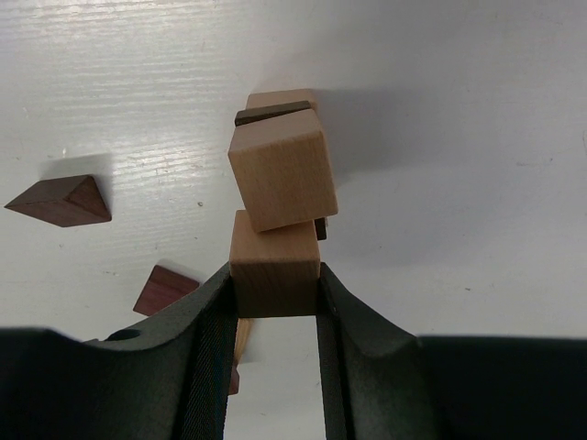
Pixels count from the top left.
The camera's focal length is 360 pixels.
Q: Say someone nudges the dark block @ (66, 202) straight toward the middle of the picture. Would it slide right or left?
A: Right.
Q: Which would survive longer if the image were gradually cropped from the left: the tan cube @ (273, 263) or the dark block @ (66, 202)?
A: The tan cube.
